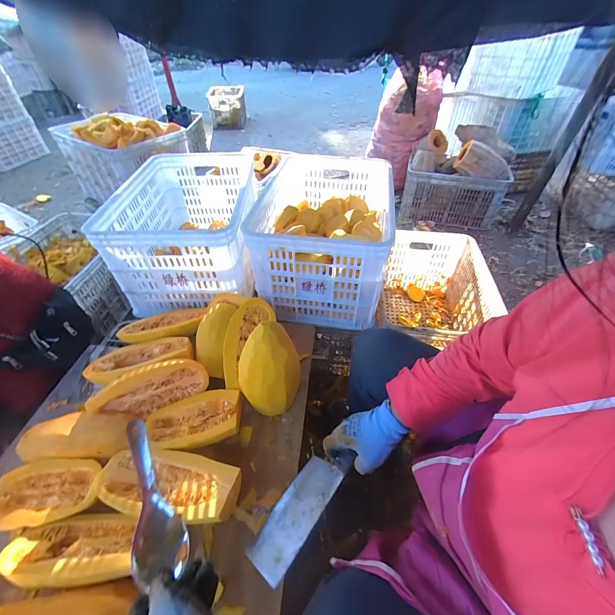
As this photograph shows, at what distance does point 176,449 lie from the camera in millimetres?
555

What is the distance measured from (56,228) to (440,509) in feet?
5.358

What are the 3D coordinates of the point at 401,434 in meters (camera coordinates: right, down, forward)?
(0.149, 0.201, 0.474)

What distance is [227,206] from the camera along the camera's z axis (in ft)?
3.839

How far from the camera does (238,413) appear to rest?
62.3 centimetres

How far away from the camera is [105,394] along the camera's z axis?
59.7cm

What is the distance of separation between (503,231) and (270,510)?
1.863 metres

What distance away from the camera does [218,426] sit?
0.584 m

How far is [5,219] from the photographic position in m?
1.341

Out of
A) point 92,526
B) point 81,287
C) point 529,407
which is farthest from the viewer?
point 81,287

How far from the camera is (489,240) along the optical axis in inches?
66.27

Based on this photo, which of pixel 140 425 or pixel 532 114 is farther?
pixel 532 114

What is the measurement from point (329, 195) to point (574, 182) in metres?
1.664

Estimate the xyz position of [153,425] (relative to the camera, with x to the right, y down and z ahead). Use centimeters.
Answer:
(-30.2, 23.1, 58.8)

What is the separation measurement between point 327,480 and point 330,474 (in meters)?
0.011

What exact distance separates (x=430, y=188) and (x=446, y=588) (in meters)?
1.792

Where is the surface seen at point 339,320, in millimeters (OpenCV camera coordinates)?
(90, 36, 846)

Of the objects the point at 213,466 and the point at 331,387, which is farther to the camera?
the point at 331,387

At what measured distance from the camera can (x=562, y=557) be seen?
0.203 meters

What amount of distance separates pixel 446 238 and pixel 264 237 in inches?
32.33

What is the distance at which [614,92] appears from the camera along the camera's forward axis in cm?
146.9

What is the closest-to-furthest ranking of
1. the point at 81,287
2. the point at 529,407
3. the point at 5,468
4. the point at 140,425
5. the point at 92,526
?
the point at 529,407
the point at 140,425
the point at 92,526
the point at 5,468
the point at 81,287

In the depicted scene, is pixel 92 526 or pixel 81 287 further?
pixel 81 287
